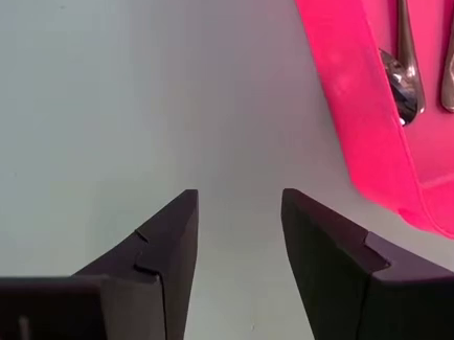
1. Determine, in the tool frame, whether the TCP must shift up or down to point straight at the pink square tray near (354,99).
Up
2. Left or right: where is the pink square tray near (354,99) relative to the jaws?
right
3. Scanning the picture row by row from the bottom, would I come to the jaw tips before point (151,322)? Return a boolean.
False
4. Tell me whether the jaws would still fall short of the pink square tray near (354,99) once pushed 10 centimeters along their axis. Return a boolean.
False
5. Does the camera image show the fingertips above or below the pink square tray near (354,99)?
Below
